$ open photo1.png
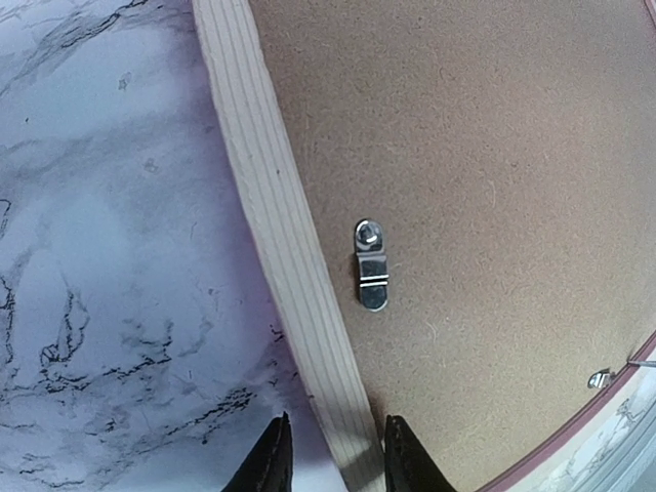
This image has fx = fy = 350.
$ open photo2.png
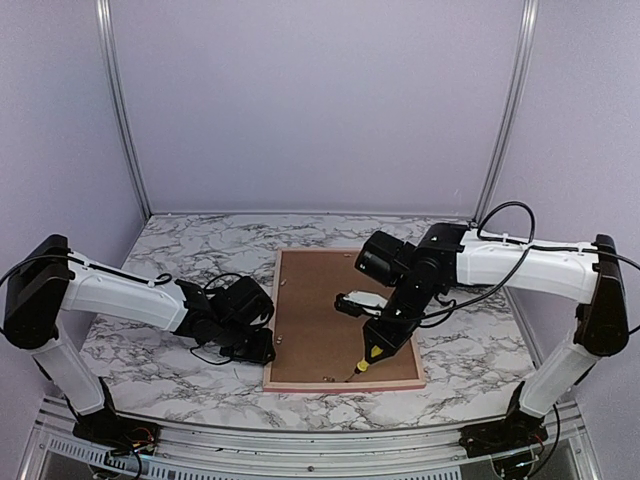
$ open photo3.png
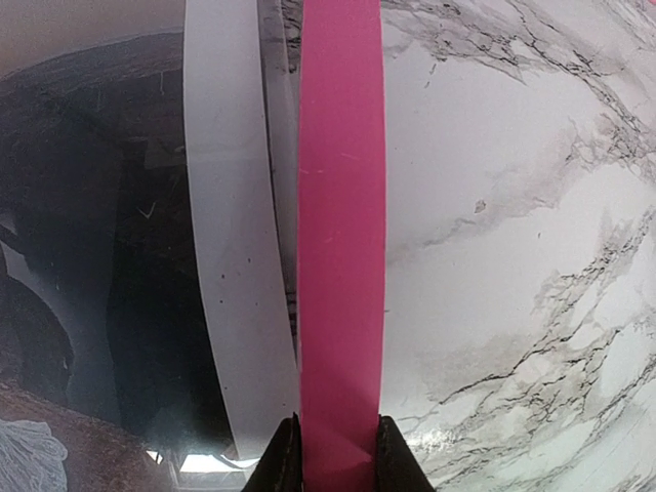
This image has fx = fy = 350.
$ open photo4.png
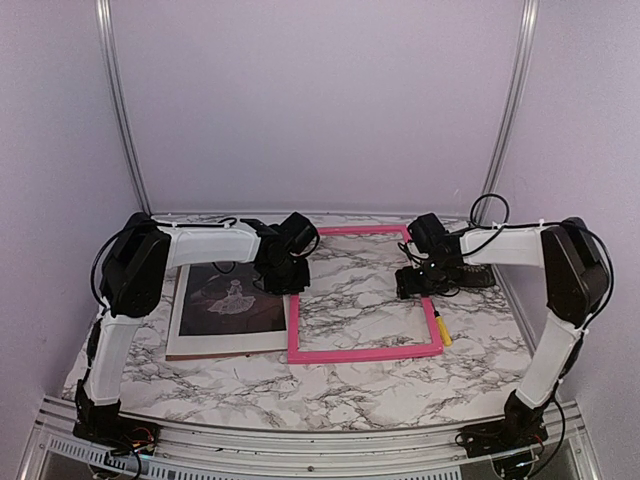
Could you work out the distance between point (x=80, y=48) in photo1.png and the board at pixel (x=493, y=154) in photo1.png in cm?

13.5 cm

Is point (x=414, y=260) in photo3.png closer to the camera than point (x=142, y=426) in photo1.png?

No

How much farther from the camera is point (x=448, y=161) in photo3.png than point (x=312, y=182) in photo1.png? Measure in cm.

3.4 cm

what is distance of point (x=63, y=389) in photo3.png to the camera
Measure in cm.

8.8 cm

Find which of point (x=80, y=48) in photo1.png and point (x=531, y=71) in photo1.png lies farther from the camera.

Point (x=531, y=71) in photo1.png

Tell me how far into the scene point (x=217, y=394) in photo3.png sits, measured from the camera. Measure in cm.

9.9 cm

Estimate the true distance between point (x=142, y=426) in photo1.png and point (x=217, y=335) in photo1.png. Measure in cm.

4.1 cm

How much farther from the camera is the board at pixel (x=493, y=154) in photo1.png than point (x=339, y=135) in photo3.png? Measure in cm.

2.5 cm

